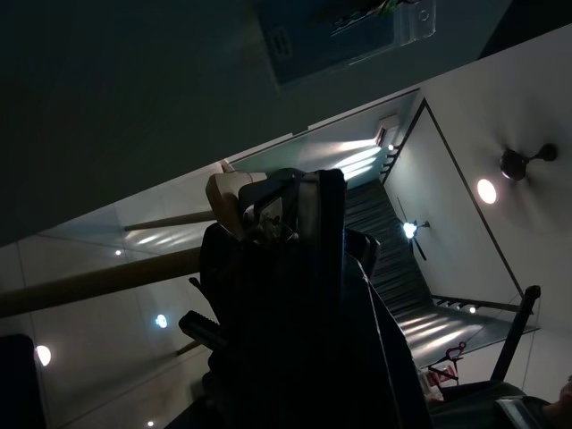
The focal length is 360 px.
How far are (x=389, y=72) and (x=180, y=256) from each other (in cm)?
53.0

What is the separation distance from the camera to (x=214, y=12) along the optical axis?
0.21 m

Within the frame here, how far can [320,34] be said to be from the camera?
0.23m

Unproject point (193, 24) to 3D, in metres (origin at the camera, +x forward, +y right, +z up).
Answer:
(0.210, -0.057, 0.115)

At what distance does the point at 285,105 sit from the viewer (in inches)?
12.79

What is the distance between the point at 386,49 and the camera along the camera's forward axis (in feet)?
0.81

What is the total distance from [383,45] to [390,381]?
0.24 meters

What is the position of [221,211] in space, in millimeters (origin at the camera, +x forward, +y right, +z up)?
(629, -118, 10)

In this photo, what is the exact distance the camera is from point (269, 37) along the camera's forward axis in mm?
225

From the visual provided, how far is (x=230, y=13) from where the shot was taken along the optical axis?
0.21 metres

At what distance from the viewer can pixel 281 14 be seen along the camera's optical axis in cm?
21.4

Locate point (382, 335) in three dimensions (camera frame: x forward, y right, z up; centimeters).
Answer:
(6.8, 1.8, -2.3)

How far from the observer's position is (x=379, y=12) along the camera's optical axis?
22.0 cm

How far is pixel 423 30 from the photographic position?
0.800ft
